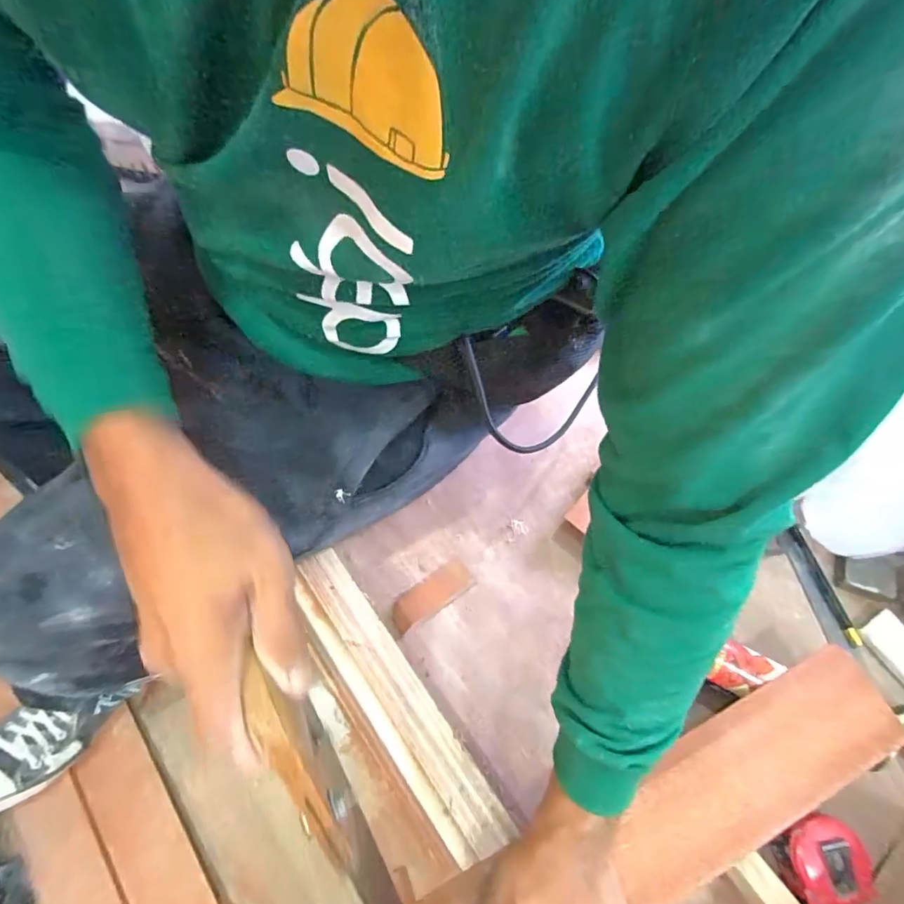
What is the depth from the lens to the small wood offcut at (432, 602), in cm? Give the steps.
Opposite edges: (390, 625), (469, 569)
Physical size across the line of sight ≈ 9.5 cm
Size in pixels = sqrt((469 - 390)^2 + (625 - 569)^2) = 97 px
Focal length ≈ 500 px
Distance from the camera = focal length * physical size / size in pixels = 500 * 9.5 / 97 = 49.0 cm
